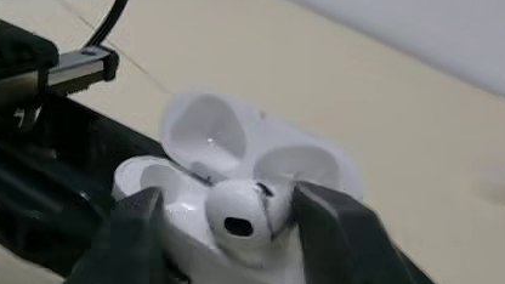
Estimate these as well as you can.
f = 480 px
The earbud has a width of 1.6 cm.
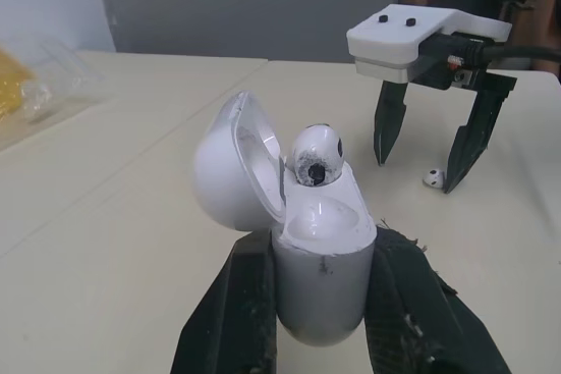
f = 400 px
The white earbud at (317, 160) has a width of 1.1 cm.
